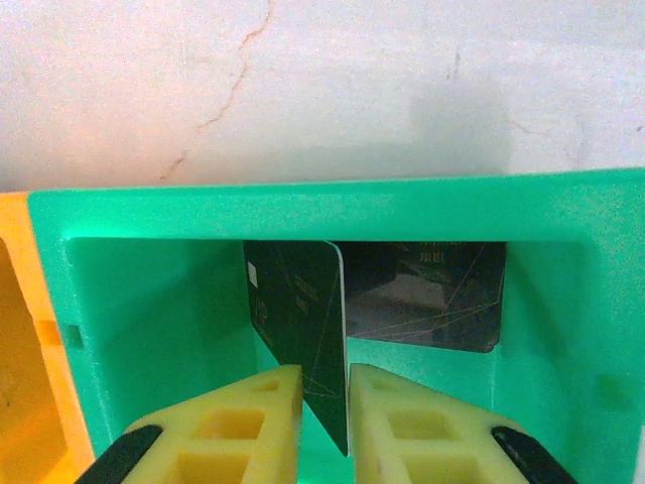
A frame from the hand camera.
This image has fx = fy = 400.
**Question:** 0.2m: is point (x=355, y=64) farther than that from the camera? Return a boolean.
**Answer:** false

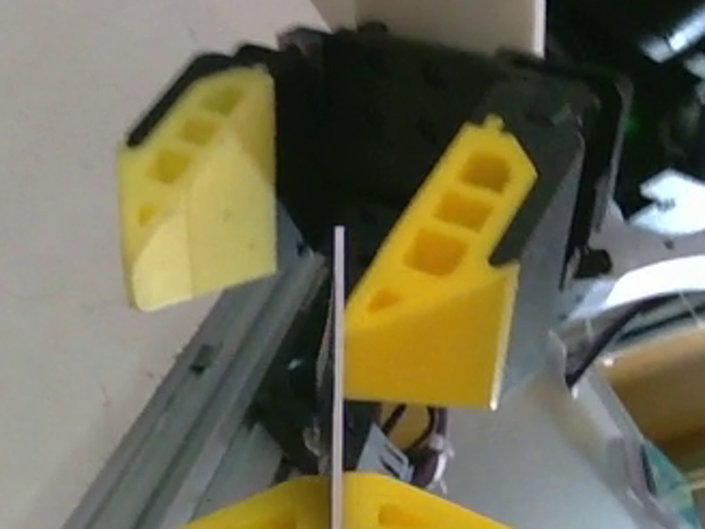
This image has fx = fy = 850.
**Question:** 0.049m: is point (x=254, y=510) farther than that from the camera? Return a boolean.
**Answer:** true

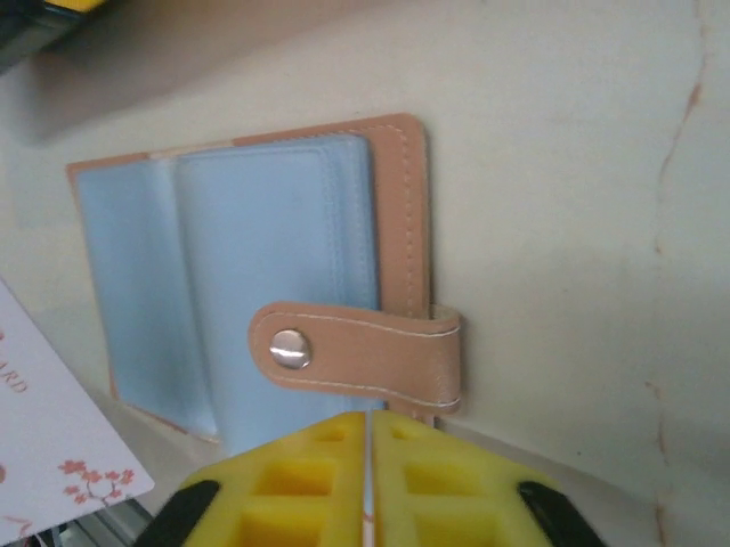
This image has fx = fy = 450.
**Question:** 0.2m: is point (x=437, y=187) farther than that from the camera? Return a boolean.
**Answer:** false

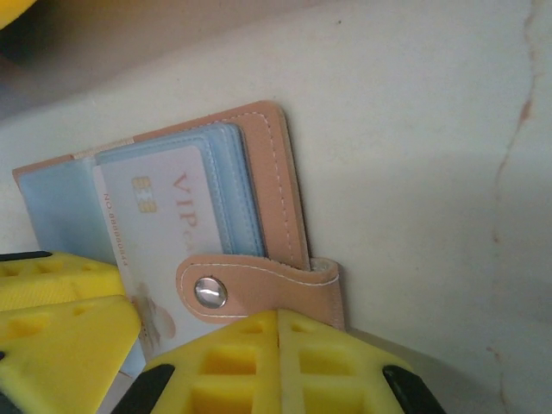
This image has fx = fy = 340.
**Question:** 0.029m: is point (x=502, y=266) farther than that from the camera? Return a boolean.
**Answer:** true

